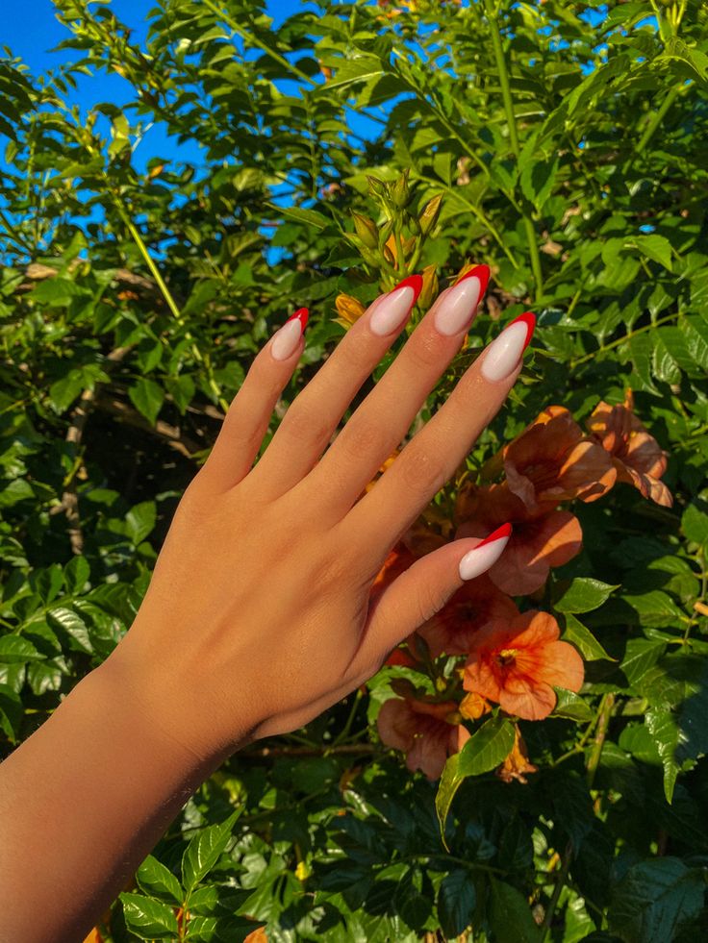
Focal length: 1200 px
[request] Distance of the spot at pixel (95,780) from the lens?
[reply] 447 mm
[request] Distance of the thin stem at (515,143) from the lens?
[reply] 640 mm
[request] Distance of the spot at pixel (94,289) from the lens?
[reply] 773 mm
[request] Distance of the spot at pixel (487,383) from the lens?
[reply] 458 mm
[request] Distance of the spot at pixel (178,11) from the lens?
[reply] 760 mm
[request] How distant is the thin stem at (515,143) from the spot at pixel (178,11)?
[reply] 259 mm
